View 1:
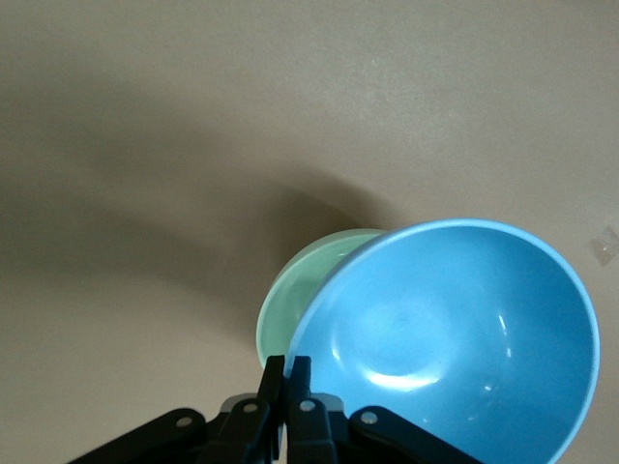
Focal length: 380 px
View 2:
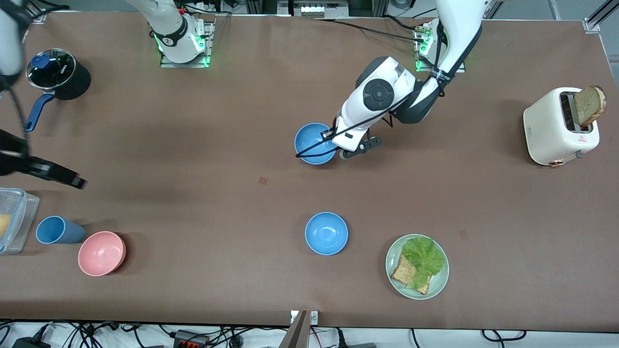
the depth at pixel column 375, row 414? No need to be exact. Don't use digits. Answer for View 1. one hundred nine millimetres
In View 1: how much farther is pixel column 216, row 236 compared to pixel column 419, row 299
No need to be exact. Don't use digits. seventy-five millimetres
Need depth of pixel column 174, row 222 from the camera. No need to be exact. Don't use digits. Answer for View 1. two hundred forty-eight millimetres
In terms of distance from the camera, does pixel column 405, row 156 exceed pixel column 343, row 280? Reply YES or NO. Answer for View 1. YES
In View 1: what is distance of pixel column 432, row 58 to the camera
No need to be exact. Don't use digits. two hundred thirty-one millimetres
